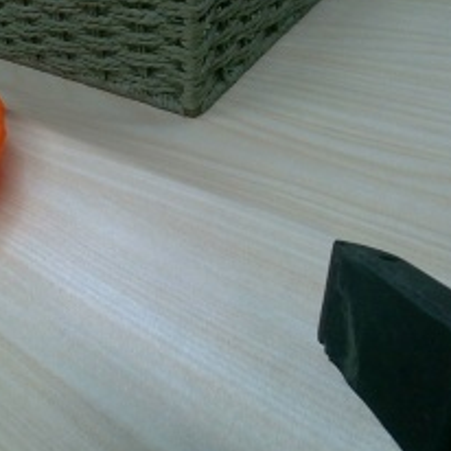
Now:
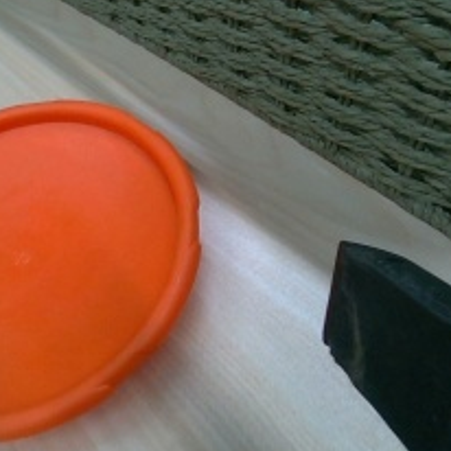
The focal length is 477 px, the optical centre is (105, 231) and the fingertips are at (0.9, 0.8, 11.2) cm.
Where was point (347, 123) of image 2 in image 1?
[102, 51]
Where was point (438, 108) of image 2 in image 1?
[140, 16]
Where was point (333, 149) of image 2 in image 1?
[103, 78]
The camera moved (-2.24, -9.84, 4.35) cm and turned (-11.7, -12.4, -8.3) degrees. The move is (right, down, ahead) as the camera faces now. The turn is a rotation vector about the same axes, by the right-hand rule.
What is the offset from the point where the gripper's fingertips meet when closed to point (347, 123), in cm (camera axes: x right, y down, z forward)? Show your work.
Match in image 1: (102, 51)
Lens distortion: small
Without the rotation = (102, 51) rotated by (11.7, 12.4, 8.3) degrees = (250, -69)
Parallax in y = -69 - 123 = -192 px
Pixels from centre = -69 - 231 = -300 px
Depth = (focal length * move down - pixels from centre * move ahead) / parallax = (477 * (-9.84) - (-300) * 4.35) / (-192) = (-4693.68 - (-1305)) / (-192) = -3388.68 / (-192) = 17.6 cm
Right of the camera = (x - centre x) * depth / focal length = (347 - 105) * 17.6 / 477 = 8.9 cm
Down from the camera = (y - centre y) * depth / focal length = (123 - 231) * 17.6 / 477 = -4.0 cm
Offset = (right, down, depth) - fingertips = (8.9, -4.0, 17.6) - (0.9, 0.8, 11.2) = (8.0, -4.8, 6.4) cm
Is that point where the fingertips would close? no
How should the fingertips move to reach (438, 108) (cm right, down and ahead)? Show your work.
Match in image 1: (140, 16)
Lens distortion: small
Without the rotation = (140, 16) rotated by (11.7, 12.4, 8.3) degrees = (304, -113)
Parallax in y = -113 - 108 = -221 px
Pixels from centre = -113 - 231 = -344 px
Depth = (focal length * move down - pixels from centre * move ahead) / parallax = (477 * (-9.84) - (-344) * 4.35) / (-221) = (-4693.68 - (-1496.4)) / (-221) = -3197.28 / (-221) = 14.5 cm
Right of the camera ≈ 10.3 cm
Down from the camera ≈ -3.8 cm
Offset = (right, down, depth) - fingertips = (10.3, -3.8, 14.5) - (0.9, 0.8, 11.2) = (9.4, -4.6, 3.3) cm
Is that point where the fingertips would close? no
